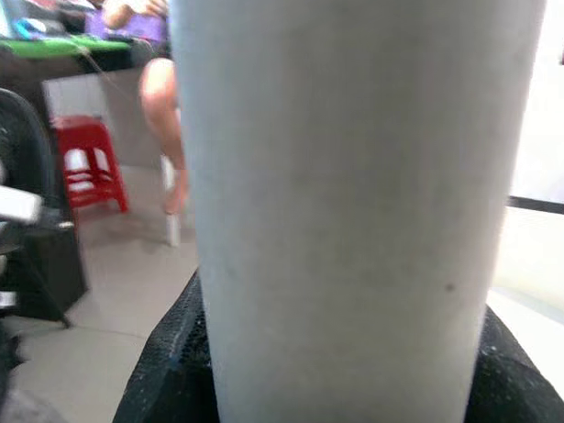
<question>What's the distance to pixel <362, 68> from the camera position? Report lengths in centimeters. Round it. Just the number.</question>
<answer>4</answer>
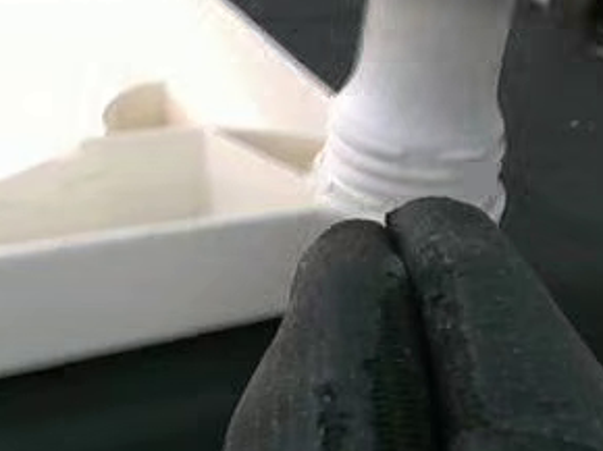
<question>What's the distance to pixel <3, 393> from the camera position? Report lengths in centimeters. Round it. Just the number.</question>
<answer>21</answer>
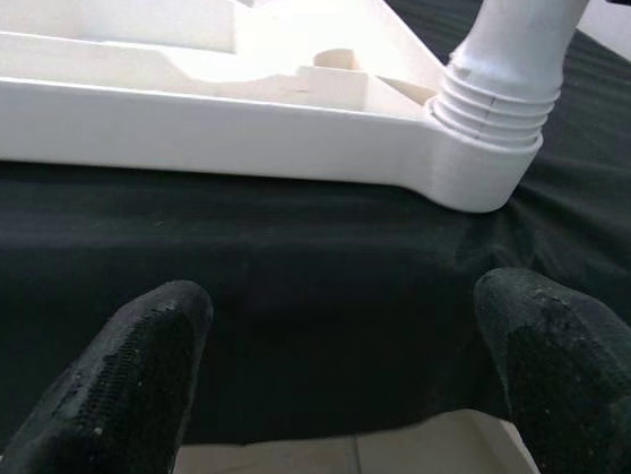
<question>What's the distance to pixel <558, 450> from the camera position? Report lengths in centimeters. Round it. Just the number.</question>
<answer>7</answer>
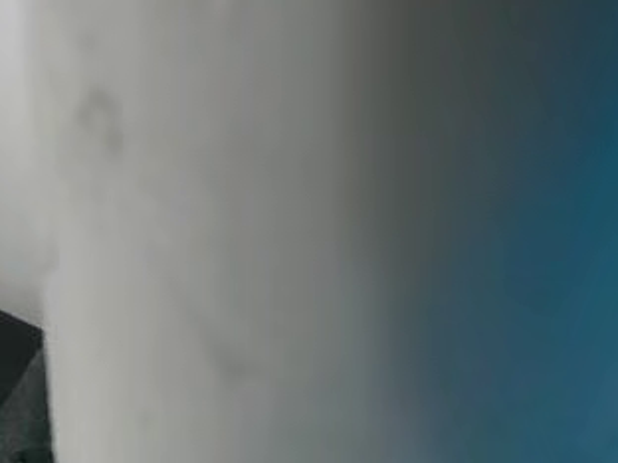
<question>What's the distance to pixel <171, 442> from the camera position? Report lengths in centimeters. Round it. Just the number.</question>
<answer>6</answer>
